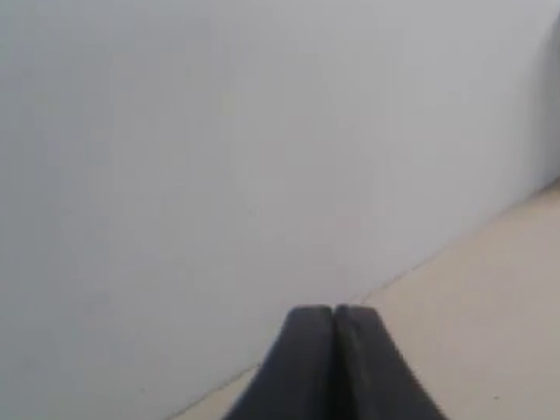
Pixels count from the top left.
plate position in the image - Plate not found
